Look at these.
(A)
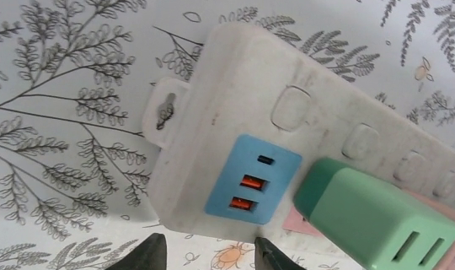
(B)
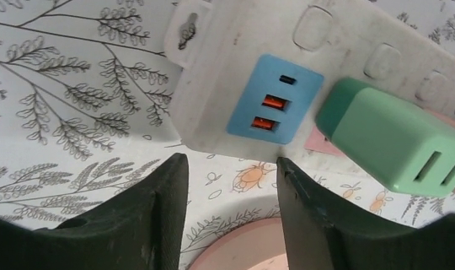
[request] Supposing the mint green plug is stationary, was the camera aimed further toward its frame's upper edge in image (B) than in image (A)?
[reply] no
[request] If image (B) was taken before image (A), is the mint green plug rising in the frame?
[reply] no
